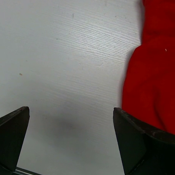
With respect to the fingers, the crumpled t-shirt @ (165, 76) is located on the right.
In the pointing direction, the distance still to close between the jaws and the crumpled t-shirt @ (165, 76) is 10.2 centimetres.
